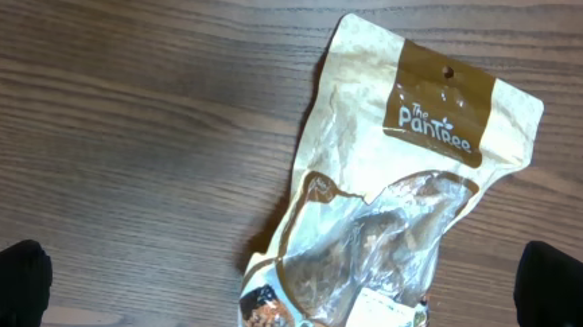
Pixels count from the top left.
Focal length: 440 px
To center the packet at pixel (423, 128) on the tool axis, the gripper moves 0.090 m right and 0.055 m down.
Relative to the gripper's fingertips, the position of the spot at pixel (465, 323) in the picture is lower.
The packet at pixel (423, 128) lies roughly 0.196 m from the fingertips.
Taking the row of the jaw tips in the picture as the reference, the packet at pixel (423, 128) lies above it.
